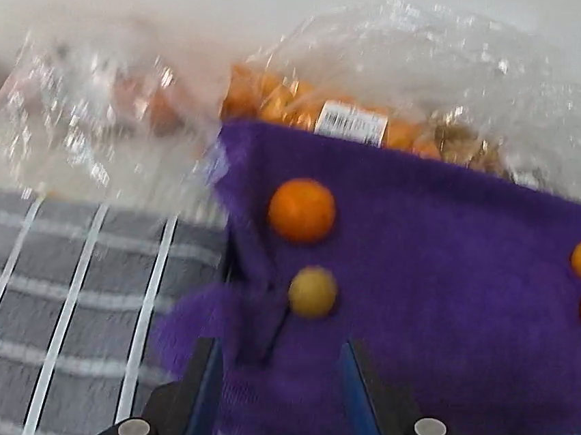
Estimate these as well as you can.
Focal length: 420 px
Suppose someone pokes the purple towel at column 452, row 316 so it slides right in the picture; does it go away from the centre or toward the centre of the frame?

away from the centre

Would it be wrong to say the part of the purple towel at column 452, row 316 is in the left half of the picture?

yes

